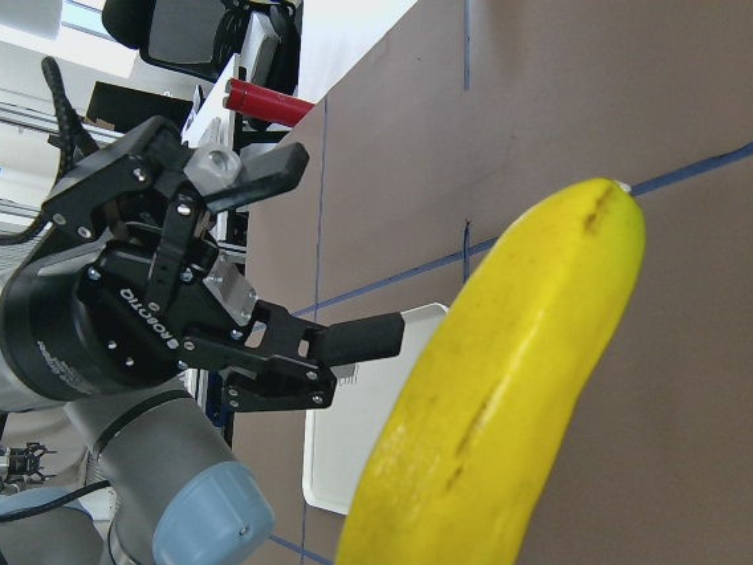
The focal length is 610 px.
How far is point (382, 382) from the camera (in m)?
0.829
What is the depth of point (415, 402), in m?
0.121
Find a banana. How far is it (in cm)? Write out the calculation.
Pixel: (462, 458)
Edges: (409, 378), (559, 443)
Span in pixels = √((559 − 409)² + (443 − 378)²) = 163 px
Physical span ≈ 3.1 cm
Distance = focal length × physical span ÷ span in pixels = 610 × 3.1 ÷ 163 = 11.6 cm
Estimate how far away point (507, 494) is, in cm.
11.3
